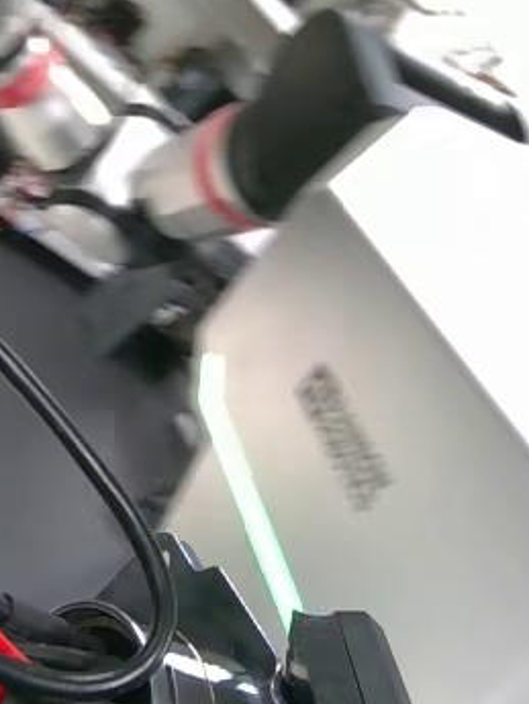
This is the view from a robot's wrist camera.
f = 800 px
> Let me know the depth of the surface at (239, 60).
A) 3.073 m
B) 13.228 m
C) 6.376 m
A
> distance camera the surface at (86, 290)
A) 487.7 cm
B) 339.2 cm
B
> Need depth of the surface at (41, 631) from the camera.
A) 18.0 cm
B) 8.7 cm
B
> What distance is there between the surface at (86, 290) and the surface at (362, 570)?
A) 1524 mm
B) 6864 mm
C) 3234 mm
C
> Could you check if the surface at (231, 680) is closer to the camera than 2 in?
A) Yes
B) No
B
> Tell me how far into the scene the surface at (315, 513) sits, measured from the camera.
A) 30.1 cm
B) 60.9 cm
A
